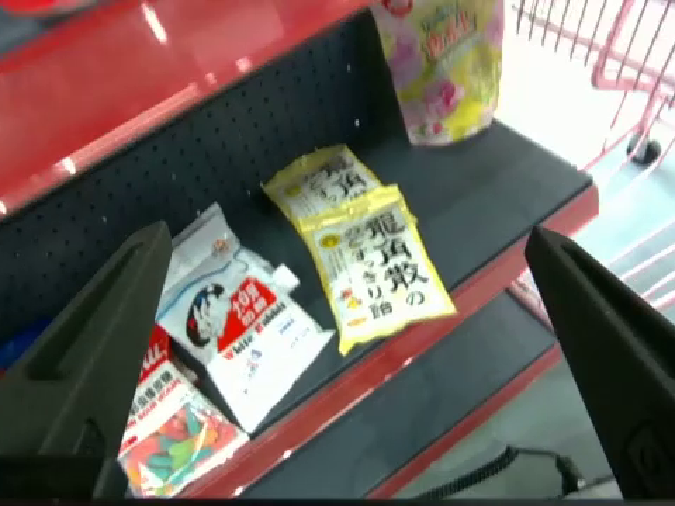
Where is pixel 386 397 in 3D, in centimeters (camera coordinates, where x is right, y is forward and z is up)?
(8.9, 86.7, -27.1)

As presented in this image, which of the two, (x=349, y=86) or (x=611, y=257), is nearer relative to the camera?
(x=349, y=86)

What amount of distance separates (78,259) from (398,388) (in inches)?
23.26

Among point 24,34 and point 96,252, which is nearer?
point 24,34

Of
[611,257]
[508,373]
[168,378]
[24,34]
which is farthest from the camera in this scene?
[611,257]

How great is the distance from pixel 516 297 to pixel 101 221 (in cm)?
75.5

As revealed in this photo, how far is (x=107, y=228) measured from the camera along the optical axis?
0.561 m

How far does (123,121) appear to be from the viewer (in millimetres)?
167

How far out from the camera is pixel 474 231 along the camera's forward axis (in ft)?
1.897

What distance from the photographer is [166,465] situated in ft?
1.506

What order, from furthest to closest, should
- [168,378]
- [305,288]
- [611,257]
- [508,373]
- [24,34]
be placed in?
[611,257]
[508,373]
[305,288]
[168,378]
[24,34]

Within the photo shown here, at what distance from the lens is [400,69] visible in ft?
1.947

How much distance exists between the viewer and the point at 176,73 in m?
0.170

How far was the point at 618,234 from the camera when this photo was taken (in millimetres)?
1055

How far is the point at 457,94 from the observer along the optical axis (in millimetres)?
614

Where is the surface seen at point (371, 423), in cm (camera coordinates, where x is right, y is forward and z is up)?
(6.2, 84.6, -31.4)

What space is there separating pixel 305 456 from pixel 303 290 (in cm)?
42.4

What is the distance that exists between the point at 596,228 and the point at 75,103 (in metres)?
1.140

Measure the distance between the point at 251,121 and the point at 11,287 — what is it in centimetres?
35.1

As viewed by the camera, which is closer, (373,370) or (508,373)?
(373,370)

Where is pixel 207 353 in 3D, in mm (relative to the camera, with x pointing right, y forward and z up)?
(-141, 495, -110)

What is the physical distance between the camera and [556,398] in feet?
2.995

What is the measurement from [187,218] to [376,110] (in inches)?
12.37
